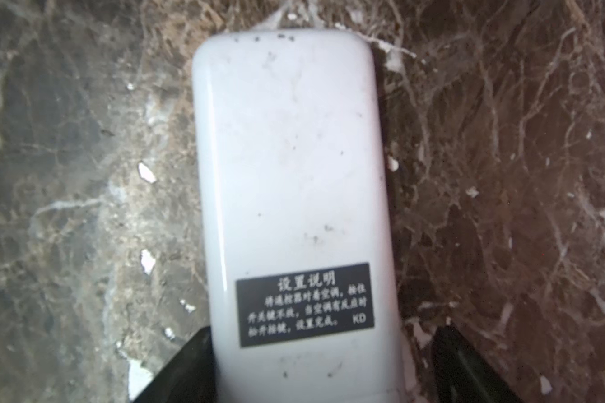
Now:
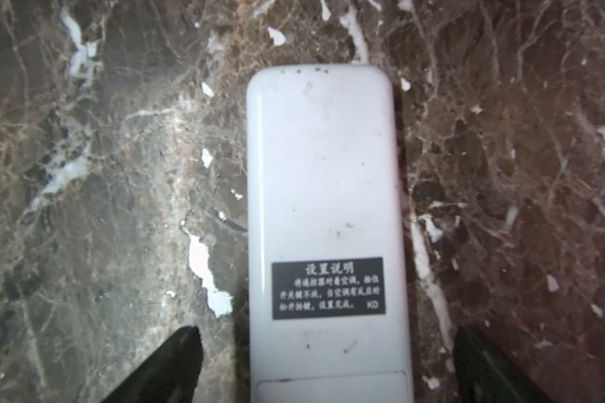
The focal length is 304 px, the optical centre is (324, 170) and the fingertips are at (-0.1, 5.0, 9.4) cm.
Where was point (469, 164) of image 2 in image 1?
[462, 257]
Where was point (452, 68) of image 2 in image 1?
[447, 143]
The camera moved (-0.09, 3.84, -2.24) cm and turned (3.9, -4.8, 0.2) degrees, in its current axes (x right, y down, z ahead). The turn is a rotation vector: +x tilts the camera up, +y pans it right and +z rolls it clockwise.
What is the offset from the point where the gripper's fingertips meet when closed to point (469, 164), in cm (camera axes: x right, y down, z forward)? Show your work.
In image 1: (462, 257)
Lens distortion: small
Corrected for the turn = (462, 257) rotated by (-3.9, 4.8, -0.2) degrees = (498, 284)
Shift in y = 284 - 164 = 120 px
Pixels from centre = 284 - 170 = 114 px
Depth = (focal length * move down - pixels from centre * move ahead) / shift = (304 * 3.84 - 114 * (-2.24)) / 120 = (1167.36 - (-255.36)) / 120 = 1422.72 / 120 = 11.9 cm
Right of the camera = (x - centre x) * depth / focal length = (469 - 324) * 11.9 / 304 = 5.7 cm
Down from the camera = (y - centre y) * depth / focal length = (164 - 170) * 11.9 / 304 = -0.2 cm
Offset = (right, down, depth) - fingertips = (5.7, -0.2, 11.9) - (-0.1, 5.0, 9.4) = (5.8, -5.2, 2.5) cm
Between the fingers? no
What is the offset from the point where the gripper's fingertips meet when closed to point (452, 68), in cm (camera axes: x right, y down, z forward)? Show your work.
In image 1: (447, 143)
Lens distortion: small
Corrected for the turn = (447, 143) rotated by (-3.9, 4.8, -0.2) degrees = (477, 163)
Shift in y = 163 - 68 = 95 px
Pixels from centre = 163 - 170 = -7 px
Depth = (focal length * move down - pixels from centre * move ahead) / shift = (304 * 3.84 - (-7) * (-2.24)) / 95 = (1167.36 - 15.68) / 95 = 1151.68 / 95 = 12.1 cm
Right of the camera ~ 5.1 cm
Down from the camera ~ -3.8 cm
Offset = (right, down, depth) - fingertips = (5.1, -3.8, 12.1) - (-0.1, 5.0, 9.4) = (5.2, -8.8, 2.7) cm
Between the fingers? no
